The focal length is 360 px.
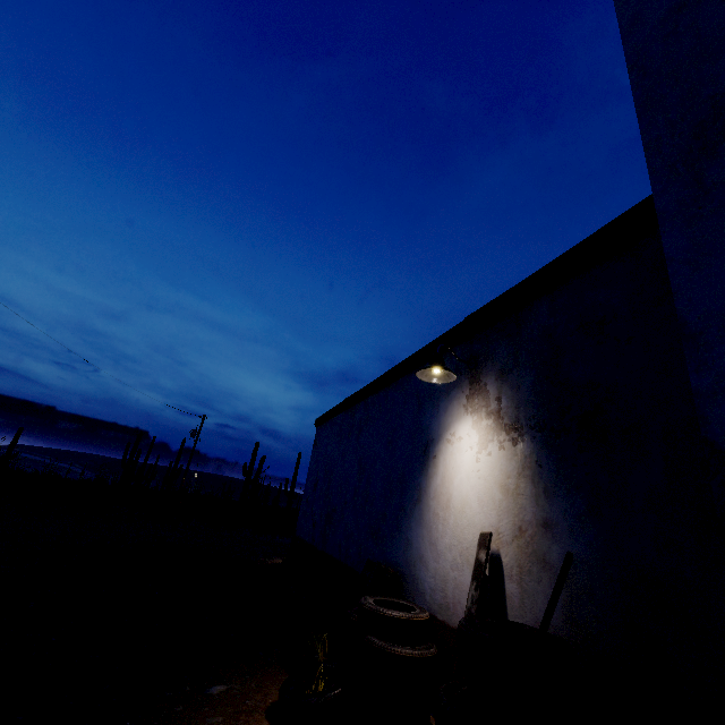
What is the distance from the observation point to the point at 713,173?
0.91 m

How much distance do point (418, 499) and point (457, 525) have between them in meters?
0.92

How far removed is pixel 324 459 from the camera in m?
9.73

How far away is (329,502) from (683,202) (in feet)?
27.5

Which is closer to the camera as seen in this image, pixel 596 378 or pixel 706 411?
pixel 706 411

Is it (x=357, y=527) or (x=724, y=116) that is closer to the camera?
(x=724, y=116)

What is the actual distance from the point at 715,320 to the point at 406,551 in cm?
469

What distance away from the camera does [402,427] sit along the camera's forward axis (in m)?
5.84

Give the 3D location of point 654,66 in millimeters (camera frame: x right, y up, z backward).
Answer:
(942, 957, -1171)

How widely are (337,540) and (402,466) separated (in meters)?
2.84

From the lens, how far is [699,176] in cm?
94

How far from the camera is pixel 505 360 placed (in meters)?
3.93

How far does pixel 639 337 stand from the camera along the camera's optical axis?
2.62 meters

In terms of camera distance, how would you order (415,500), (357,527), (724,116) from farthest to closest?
(357,527) → (415,500) → (724,116)

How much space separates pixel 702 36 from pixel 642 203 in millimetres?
2148

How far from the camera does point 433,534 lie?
4.29 metres

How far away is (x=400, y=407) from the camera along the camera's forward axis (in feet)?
20.1

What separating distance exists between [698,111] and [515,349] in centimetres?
297

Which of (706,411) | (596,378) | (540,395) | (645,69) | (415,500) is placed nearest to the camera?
(706,411)

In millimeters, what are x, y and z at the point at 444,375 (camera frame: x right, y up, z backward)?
(982, -156, -4336)

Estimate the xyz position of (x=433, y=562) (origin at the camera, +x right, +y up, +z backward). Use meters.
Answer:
(0.81, -2.28, -4.14)

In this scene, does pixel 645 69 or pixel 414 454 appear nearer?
pixel 645 69

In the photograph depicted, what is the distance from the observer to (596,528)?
2.54 meters
